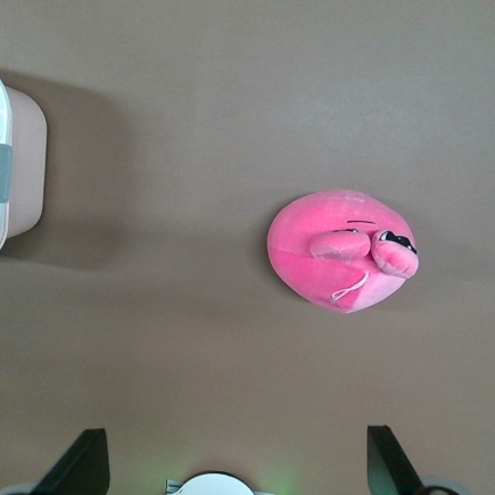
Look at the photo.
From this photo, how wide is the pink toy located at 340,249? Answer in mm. About 168 mm.
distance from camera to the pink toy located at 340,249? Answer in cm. Depth: 45 cm.
